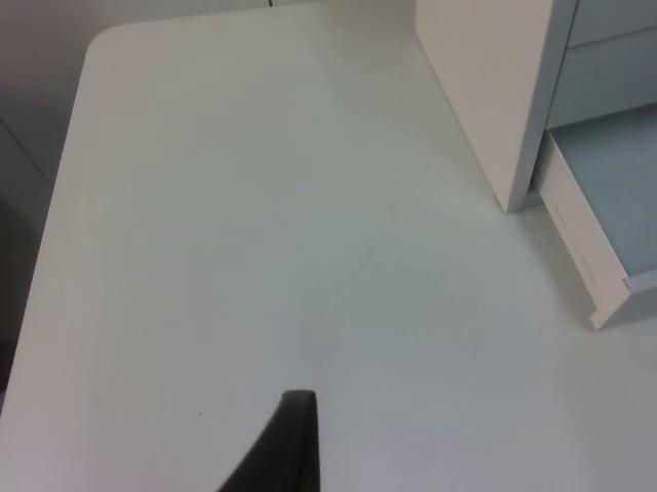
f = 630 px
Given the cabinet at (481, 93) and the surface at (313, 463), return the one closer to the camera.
the surface at (313, 463)
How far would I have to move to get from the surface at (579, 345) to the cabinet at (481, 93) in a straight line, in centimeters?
22.0cm
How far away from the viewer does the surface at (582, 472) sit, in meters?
0.425m
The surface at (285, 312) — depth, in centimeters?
51.4cm
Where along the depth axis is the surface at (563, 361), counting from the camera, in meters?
0.469m
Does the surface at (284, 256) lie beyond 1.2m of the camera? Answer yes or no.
no
